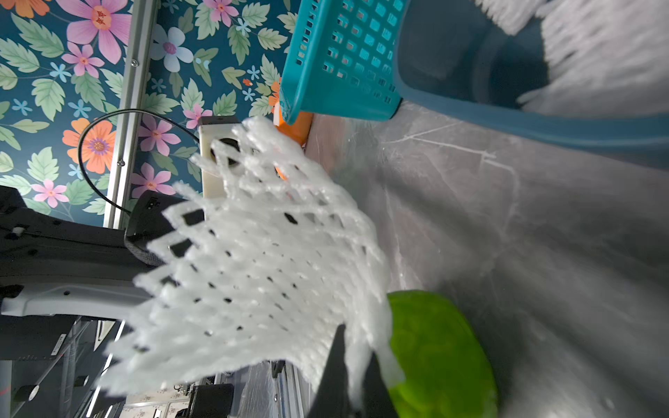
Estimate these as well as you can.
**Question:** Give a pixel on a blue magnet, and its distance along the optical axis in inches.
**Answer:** I don't see any blue magnet in this image.

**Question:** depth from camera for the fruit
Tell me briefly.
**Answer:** Close to 4.0 inches.

